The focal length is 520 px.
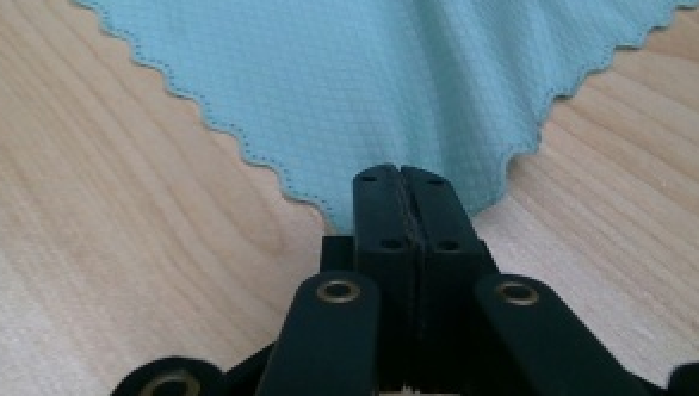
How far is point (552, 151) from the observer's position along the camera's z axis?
12.7 centimetres

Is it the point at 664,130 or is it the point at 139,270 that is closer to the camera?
the point at 139,270

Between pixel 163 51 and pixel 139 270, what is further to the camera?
pixel 163 51

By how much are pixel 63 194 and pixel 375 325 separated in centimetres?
8.5

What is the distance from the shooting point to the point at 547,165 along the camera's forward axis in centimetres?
12.5

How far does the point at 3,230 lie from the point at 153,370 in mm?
72

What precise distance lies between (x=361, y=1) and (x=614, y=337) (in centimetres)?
10.5

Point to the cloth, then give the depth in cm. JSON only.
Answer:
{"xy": [387, 25], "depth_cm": 14.0}

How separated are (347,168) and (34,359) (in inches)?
2.90

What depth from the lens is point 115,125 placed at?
12.3cm

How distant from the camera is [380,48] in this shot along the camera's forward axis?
0.137m

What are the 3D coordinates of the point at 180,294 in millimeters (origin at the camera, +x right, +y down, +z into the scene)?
(-35, 20, 107)

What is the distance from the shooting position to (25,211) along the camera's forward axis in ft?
0.369

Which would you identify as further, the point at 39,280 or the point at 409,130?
the point at 409,130

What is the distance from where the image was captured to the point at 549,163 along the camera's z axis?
0.412ft

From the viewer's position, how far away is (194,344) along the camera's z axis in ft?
0.338

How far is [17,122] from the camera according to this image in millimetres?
121

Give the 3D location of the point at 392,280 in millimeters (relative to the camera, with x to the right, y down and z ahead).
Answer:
(6, 12, 78)
